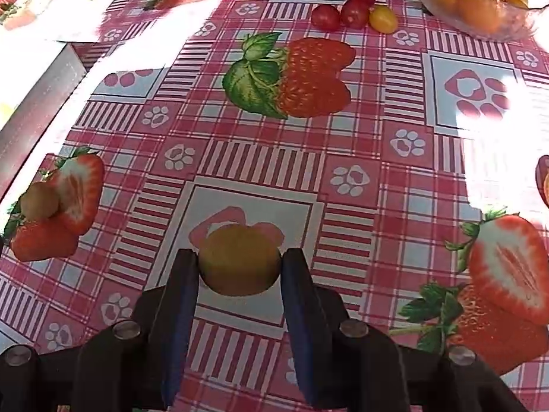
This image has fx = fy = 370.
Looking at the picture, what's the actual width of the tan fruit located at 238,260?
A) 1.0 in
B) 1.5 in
A
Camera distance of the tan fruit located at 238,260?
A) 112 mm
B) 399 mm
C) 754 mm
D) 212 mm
A
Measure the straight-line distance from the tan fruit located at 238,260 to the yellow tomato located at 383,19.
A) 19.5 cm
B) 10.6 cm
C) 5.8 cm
A
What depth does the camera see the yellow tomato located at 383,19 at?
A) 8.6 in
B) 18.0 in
A
